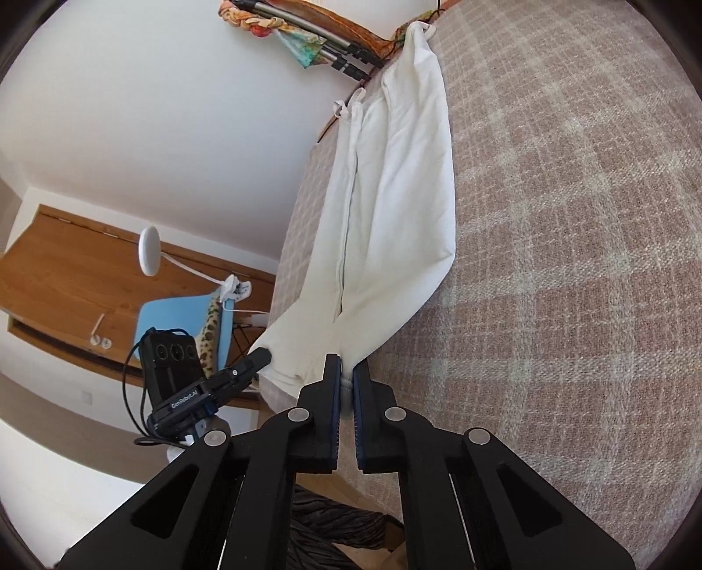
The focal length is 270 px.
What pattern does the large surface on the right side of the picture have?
A plaid pattern
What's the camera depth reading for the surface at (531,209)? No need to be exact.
I'd say 106 mm.
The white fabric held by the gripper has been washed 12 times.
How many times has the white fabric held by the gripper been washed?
The white fabric has been washed 12 times.
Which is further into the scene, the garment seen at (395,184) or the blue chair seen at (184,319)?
It's the blue chair.
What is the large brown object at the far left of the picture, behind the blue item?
It is a wooden door.
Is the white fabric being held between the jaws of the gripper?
Yes, the gripper's jaws are holding the white fabric.
